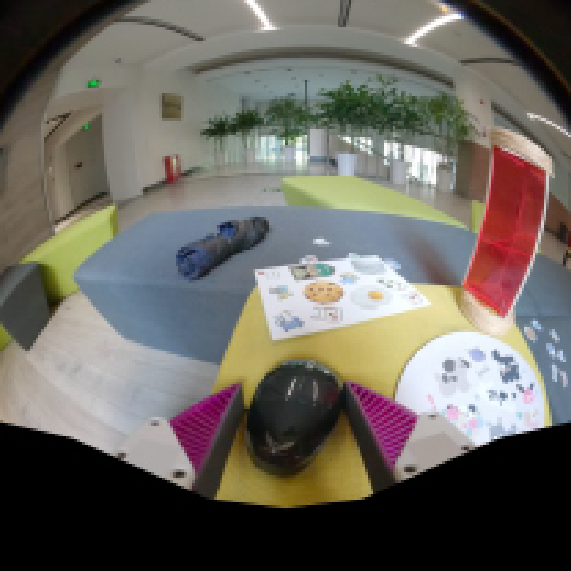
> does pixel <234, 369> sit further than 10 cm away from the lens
Yes.
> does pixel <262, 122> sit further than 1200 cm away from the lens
No.
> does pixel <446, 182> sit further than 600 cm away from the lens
No.
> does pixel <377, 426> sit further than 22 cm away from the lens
No.
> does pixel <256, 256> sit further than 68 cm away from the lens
No.
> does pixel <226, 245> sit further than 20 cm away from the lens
Yes.
